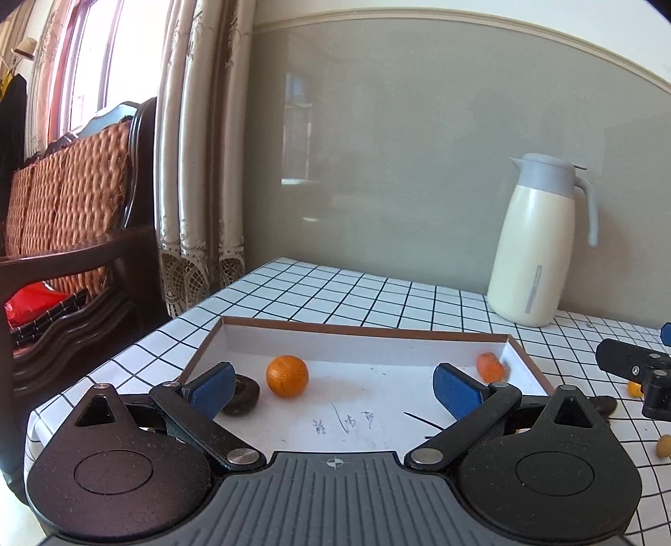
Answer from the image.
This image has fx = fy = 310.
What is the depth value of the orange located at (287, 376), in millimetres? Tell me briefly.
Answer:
Roughly 269 millimetres from the viewpoint.
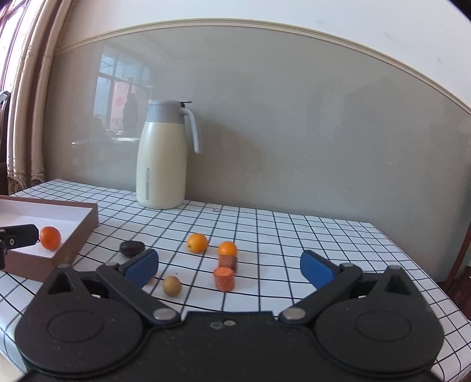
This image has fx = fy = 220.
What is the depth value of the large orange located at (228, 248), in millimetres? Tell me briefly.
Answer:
Roughly 352 millimetres from the viewpoint.
